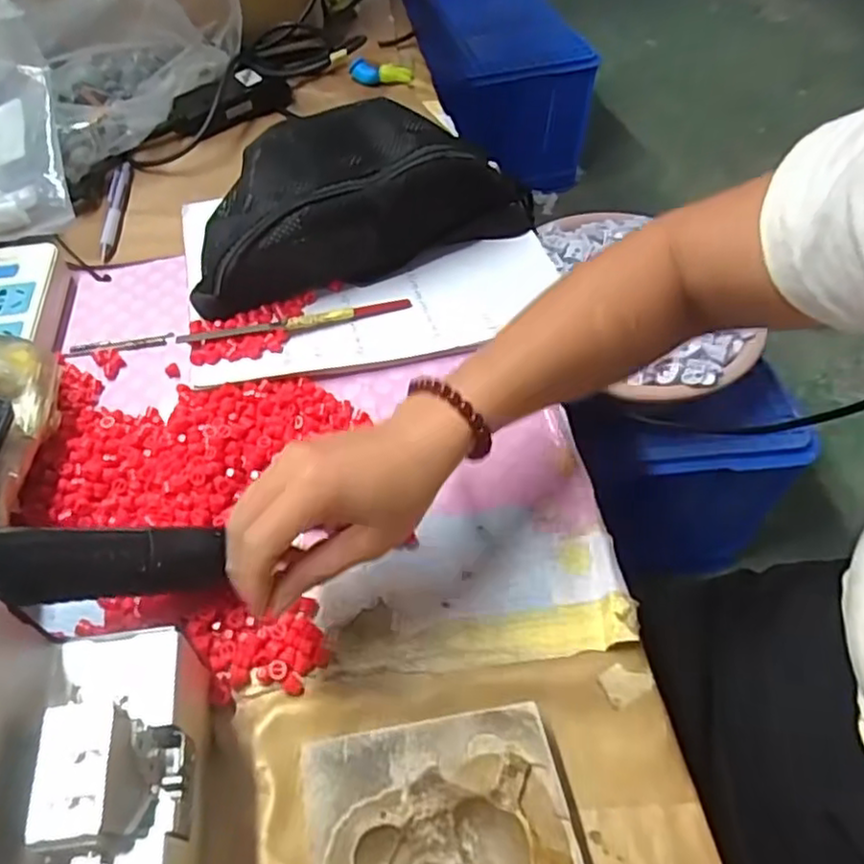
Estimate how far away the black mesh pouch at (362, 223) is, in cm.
54.8
